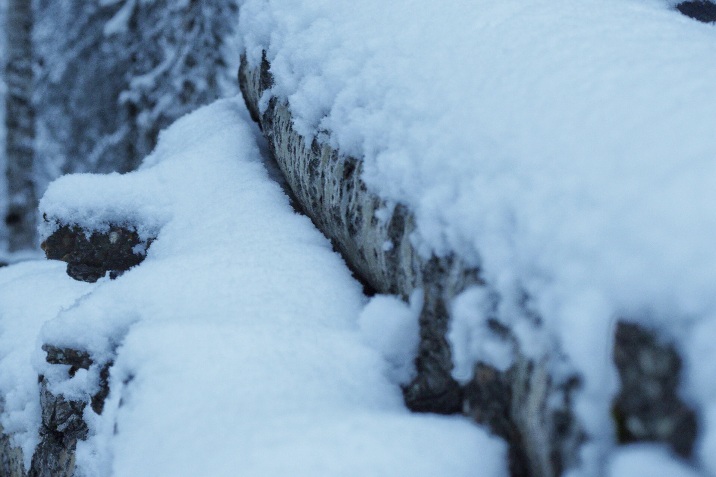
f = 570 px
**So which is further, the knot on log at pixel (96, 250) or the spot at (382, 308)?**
knot on log at pixel (96, 250)

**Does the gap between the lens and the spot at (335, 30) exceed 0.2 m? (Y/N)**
Y.

